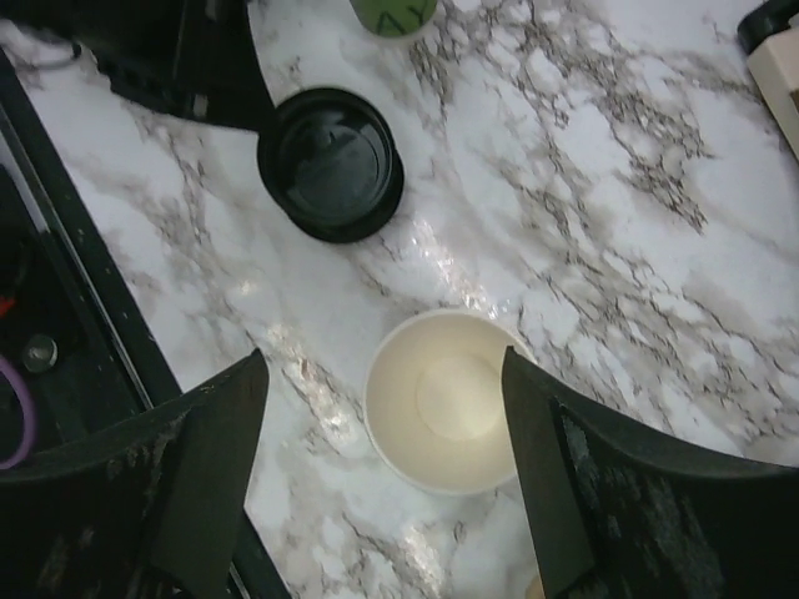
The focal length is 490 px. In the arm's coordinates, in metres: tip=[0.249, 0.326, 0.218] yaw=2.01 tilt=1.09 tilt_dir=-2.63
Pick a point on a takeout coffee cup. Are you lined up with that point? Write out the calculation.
Takeout coffee cup: at (433, 408)
Spot straight below the gripper: (435, 390)
Offset right in the picture: about -0.001 m
Offset up in the picture: about -0.013 m
Picture right, in the arm's axes = (cos(yaw), sin(yaw)) = (cos(2.01), sin(2.01)) = (-0.425, 0.905)
Picture up, in the arm's axes = (-sin(yaw), cos(yaw)) = (-0.905, -0.425)
Move = offset right * picture right + offset up * picture up = -0.001 * (-0.425, 0.905) + (-0.013) * (-0.905, -0.425) = (0.012, 0.005) m
Target = tip + move = (0.249, 0.326) + (0.012, 0.005) = (0.261, 0.331) m
Length of the move = sqrt(0.012^2 + 0.005^2) = 0.013 m
Lined up (within 0.02 m)? 0.013 < 0.02, so yes
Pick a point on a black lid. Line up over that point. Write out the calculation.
Black lid: at (328, 165)
Spot straight below the gripper: (435, 390)
Offset right in the picture: about -0.069 m
Offset up in the picture: about 0.157 m
Picture right, in the arm's axes = (cos(yaw), sin(yaw)) = (cos(2.01), sin(2.01)) = (-0.425, 0.905)
Picture up, in the arm's axes = (-sin(yaw), cos(yaw)) = (-0.905, -0.425)
Move = offset right * picture right + offset up * picture up = -0.069 * (-0.425, 0.905) + 0.157 * (-0.905, -0.425) = (-0.113, -0.129) m
Target = tip + move = (0.249, 0.326) + (-0.113, -0.129) = (0.136, 0.197) m
Length of the move = sqrt((-0.113)^2 + (-0.129)^2) = 0.171 m
Lined up to begin with (within 0.02 m)? 0.171 >= 0.02, so no
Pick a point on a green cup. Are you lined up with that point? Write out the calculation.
Green cup: at (387, 18)
Spot straight below the gripper: (435, 390)
Offset right in the picture: about -0.024 m
Offset up in the picture: about 0.266 m
Picture right, in the arm's axes = (cos(yaw), sin(yaw)) = (cos(2.01), sin(2.01)) = (-0.425, 0.905)
Picture up, in the arm's axes = (-sin(yaw), cos(yaw)) = (-0.905, -0.425)
Move = offset right * picture right + offset up * picture up = -0.024 * (-0.425, 0.905) + 0.266 * (-0.905, -0.425) = (-0.231, -0.135) m
Target = tip + move = (0.249, 0.326) + (-0.231, -0.135) = (0.018, 0.191) m
Length of the move = sqrt((-0.231)^2 + (-0.135)^2) = 0.268 m
Lined up (within 0.02 m)? 0.268 >= 0.02, so no
